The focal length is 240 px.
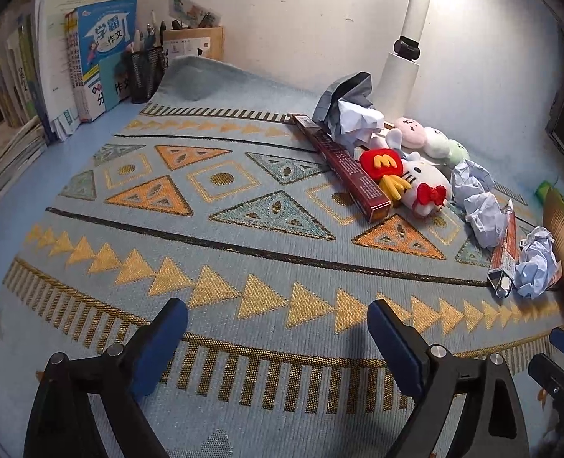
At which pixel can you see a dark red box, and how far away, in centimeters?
(343, 163), 18.9 centimeters

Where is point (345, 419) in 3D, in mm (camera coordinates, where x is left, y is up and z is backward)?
(-32, -93, -85)

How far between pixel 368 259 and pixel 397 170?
0.272 feet

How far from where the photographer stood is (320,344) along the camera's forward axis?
0.112 m

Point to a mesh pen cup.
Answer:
[144, 71]

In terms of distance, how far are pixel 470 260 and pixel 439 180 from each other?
0.257ft

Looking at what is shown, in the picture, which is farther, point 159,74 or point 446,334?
point 159,74

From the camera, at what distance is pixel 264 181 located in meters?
0.190

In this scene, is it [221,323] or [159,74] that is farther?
[159,74]

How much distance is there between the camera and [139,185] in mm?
173

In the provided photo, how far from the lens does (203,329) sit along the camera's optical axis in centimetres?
11.0

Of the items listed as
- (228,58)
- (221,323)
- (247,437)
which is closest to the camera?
(247,437)

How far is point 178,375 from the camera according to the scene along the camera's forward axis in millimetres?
91

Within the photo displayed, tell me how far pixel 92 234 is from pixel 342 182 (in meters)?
0.205

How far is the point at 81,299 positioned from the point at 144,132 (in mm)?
211

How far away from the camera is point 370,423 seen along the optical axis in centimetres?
8.3

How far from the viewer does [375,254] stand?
0.155 m

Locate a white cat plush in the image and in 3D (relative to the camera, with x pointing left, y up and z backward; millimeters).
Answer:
(416, 179), at (-109, 41, -167)

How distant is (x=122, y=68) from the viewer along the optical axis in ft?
0.903

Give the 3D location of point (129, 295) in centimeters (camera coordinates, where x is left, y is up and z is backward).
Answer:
(9.0, -3.9, -11.3)
